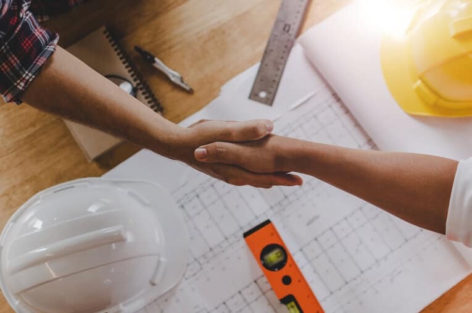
Operator: Planning a pinch grasp on the white pen at 164,69: how wide is it?
Robot: 1.2cm
Operator: Please work out how wide the notebook at 106,65 is.
Robot: 15.2cm
Operator: Distance of the white pen at 164,69 from the lens?
Robot: 94.8cm
